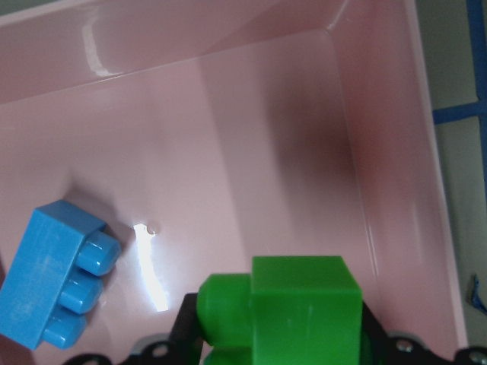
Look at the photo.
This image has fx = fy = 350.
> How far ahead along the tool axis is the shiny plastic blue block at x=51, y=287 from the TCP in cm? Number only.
8
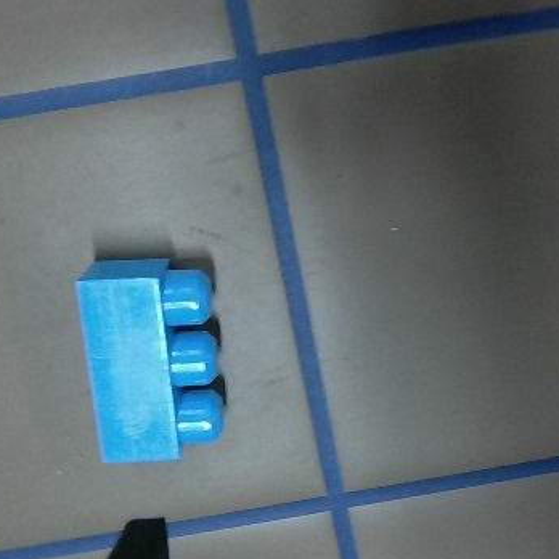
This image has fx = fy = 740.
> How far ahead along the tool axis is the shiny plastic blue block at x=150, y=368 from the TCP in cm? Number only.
19
